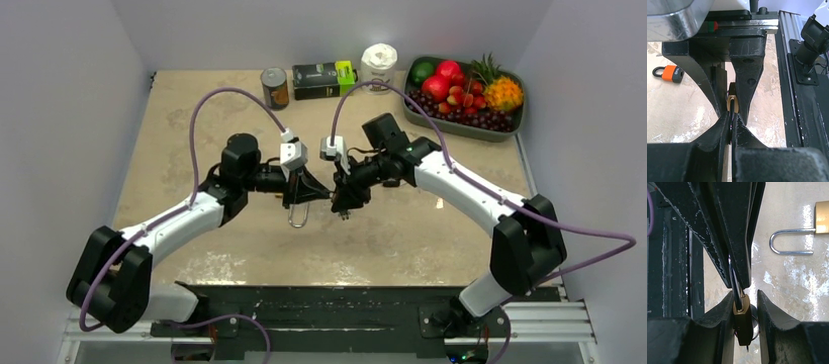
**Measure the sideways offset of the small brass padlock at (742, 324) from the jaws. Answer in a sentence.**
To line the gripper up with the small brass padlock at (742, 324), it needs to move 0.3 centimeters left.

